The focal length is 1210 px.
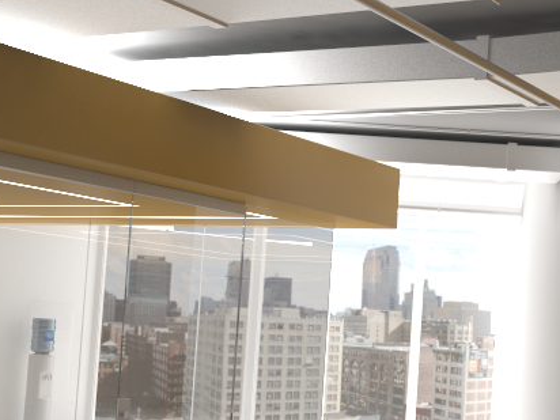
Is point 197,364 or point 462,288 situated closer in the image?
point 197,364

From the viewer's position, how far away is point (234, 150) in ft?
37.2

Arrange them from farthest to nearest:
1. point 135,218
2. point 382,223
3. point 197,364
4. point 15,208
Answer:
point 382,223, point 197,364, point 135,218, point 15,208

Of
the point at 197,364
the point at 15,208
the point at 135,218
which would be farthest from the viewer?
the point at 197,364

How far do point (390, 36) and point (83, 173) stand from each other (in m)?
2.85

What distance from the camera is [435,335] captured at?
20943 mm

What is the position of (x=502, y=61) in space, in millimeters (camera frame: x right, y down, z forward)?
(1653, -1100, 8946)

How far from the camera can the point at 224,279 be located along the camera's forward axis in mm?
12070

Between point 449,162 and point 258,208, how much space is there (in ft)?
9.52

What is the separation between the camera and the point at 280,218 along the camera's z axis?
42.2ft

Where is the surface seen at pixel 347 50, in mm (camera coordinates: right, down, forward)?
(544, -1272, 9730)

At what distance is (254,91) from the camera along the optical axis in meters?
10.4

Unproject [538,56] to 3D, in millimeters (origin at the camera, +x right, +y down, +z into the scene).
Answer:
(1894, -1122, 8783)

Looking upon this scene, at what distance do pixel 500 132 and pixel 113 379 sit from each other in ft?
18.8

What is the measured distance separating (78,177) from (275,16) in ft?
9.72

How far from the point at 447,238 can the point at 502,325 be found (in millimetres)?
1931

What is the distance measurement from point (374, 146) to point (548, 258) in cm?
288

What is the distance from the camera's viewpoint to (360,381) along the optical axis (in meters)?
21.0

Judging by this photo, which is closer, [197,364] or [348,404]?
[197,364]

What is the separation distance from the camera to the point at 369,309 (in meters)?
21.1

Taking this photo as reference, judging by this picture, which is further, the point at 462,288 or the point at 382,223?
the point at 462,288

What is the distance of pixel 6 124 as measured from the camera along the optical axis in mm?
9032

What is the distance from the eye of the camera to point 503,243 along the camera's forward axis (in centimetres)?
2074
